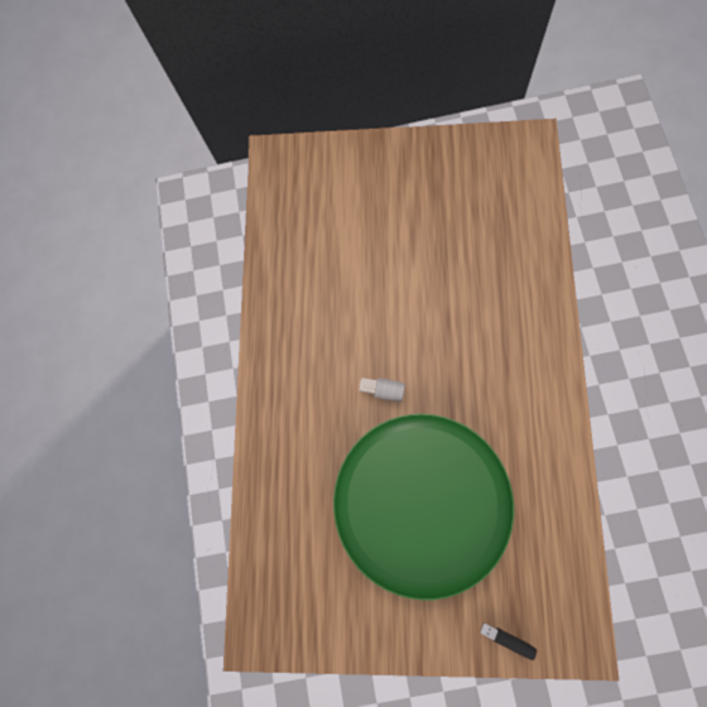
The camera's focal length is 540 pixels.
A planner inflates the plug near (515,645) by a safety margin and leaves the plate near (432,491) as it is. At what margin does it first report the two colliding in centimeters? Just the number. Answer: 3.0
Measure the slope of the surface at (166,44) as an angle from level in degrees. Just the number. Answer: 90
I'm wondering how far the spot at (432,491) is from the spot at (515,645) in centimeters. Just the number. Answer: 13.3
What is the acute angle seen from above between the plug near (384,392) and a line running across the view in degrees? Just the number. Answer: 12
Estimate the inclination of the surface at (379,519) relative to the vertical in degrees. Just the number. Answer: 90
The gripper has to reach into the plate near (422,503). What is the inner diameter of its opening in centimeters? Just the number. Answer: 14.9
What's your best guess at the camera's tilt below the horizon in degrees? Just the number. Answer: 75
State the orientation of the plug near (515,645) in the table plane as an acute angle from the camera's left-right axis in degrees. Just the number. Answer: 25
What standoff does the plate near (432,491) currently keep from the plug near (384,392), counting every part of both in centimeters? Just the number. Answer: 1.5
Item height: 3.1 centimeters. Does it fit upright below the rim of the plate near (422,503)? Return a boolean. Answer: False
